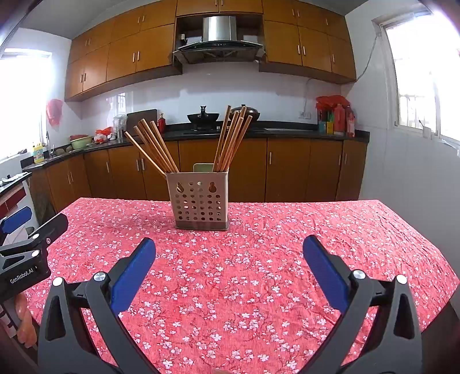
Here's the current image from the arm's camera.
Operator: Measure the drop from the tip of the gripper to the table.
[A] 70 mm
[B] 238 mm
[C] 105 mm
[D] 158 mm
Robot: D
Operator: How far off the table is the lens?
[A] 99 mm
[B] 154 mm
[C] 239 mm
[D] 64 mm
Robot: C
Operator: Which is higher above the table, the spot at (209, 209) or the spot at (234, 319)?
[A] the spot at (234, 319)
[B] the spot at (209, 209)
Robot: B
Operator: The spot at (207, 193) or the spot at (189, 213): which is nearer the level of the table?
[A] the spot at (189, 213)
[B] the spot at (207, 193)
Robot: A
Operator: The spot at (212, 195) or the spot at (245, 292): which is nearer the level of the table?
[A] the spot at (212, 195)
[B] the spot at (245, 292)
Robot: B
